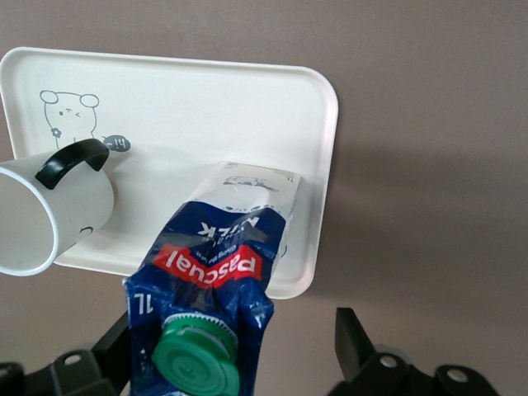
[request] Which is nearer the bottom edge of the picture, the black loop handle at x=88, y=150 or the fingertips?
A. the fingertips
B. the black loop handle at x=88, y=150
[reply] A. the fingertips
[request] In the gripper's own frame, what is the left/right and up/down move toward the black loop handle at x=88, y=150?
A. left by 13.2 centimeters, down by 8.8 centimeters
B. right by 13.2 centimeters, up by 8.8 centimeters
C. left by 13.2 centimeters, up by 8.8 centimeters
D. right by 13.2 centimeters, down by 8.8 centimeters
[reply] C. left by 13.2 centimeters, up by 8.8 centimeters
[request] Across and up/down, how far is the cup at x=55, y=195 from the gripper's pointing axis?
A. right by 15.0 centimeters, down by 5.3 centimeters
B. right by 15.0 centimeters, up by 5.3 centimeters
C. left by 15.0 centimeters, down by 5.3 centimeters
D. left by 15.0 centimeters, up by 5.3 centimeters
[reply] D. left by 15.0 centimeters, up by 5.3 centimeters
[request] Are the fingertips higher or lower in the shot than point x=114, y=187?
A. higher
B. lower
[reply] B. lower
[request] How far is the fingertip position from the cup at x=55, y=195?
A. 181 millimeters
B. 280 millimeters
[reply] A. 181 millimeters
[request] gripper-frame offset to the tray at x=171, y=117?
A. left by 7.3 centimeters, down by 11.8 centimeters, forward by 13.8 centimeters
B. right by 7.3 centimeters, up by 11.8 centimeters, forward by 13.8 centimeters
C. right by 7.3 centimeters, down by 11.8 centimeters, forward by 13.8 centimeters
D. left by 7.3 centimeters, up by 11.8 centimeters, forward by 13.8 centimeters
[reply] D. left by 7.3 centimeters, up by 11.8 centimeters, forward by 13.8 centimeters
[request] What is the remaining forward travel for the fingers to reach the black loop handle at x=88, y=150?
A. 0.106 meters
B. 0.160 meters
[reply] A. 0.106 meters
